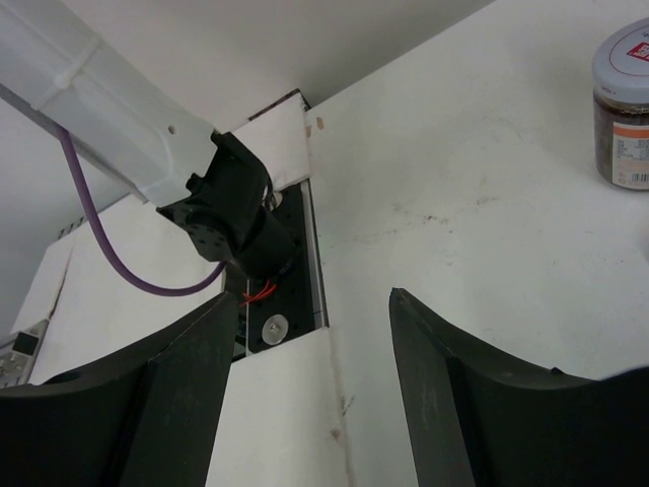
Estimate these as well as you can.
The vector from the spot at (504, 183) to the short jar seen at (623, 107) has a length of 116 mm.
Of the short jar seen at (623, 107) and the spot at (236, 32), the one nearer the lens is the short jar seen at (623, 107).
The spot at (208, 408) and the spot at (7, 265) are 1020 mm apart.
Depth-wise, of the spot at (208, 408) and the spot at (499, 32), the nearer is the spot at (208, 408).
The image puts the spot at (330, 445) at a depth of 294 mm.
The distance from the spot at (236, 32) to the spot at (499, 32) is 330 mm.
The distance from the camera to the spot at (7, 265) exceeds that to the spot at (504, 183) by 537 mm.
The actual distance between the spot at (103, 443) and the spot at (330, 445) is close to 263 mm.
